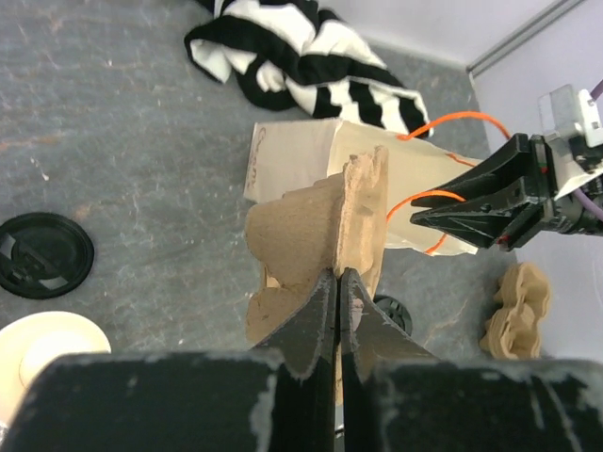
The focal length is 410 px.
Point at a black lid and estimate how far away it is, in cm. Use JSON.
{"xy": [40, 253], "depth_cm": 44.2}
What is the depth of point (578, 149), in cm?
27.3
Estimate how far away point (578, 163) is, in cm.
28.1
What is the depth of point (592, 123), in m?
0.268
